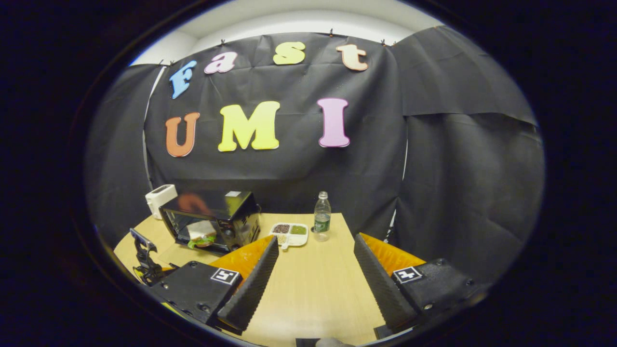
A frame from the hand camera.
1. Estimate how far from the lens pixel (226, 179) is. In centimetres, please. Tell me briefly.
I'd estimate 79.2 centimeters.
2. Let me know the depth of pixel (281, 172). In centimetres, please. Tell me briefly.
Maybe 81.2 centimeters.
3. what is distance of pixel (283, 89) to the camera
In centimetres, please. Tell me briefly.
About 72.1 centimeters.
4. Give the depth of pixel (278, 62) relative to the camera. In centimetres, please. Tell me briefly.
Estimated at 66.4 centimeters.
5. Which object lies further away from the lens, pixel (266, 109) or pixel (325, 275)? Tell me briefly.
Pixel (266, 109) is more distant.
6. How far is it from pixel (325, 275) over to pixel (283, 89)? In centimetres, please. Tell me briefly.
Close to 96.8 centimeters.
